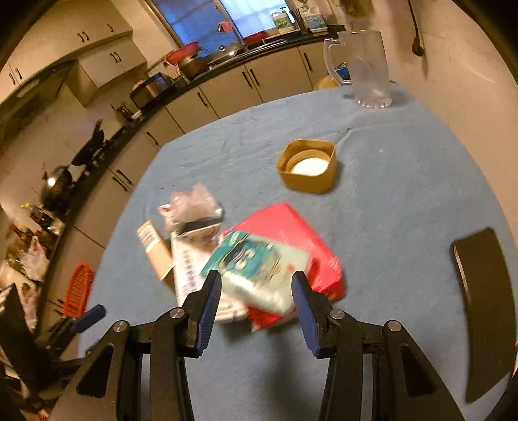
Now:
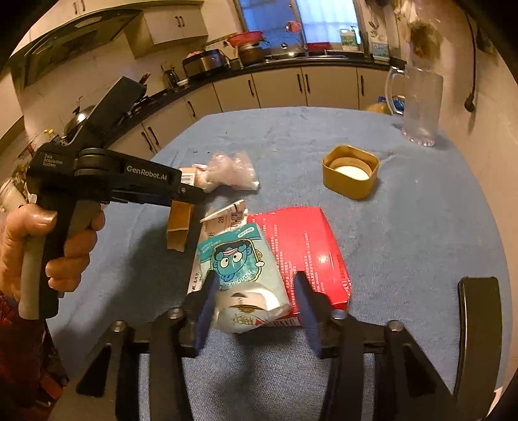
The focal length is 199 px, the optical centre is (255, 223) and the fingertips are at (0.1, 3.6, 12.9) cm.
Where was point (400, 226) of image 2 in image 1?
[373, 206]
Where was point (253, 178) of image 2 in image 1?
[215, 207]
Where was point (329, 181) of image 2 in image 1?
[289, 184]
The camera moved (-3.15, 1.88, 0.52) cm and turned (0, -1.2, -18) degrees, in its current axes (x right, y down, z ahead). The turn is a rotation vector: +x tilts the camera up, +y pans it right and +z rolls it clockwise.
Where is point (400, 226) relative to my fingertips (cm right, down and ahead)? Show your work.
In image 1: (373, 206)
Lens distortion: too large to triangulate
Estimated depth ≈ 17.5 cm
Right of the camera ≈ 15.9 cm
Down from the camera ≈ 0.3 cm
From the fingertips = (right, down, depth) - fingertips = (15.9, 0.3, 17.5) - (0.1, 3.6, 12.9) = (15.8, -3.3, 4.6) cm
Between the fingers? no
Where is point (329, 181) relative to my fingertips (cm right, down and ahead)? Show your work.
In image 1: (289, 184)
Lens distortion: too large to triangulate
Estimated depth ≈ 22.5 cm
Right of the camera ≈ 9.0 cm
Down from the camera ≈ -5.0 cm
From the fingertips = (right, down, depth) - fingertips = (9.0, -5.0, 22.5) - (0.1, 3.6, 12.9) = (8.9, -8.6, 9.6) cm
Between the fingers? no
